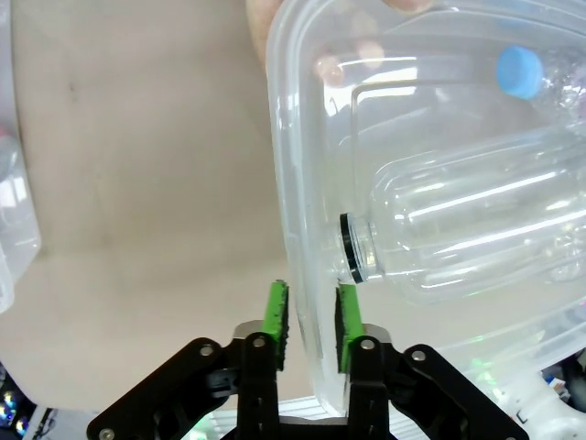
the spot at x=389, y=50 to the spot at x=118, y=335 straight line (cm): 42.0
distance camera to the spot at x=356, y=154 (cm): 28.6
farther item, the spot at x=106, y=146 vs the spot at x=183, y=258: spot at x=183, y=258
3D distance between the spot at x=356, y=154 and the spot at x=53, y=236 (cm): 32.3
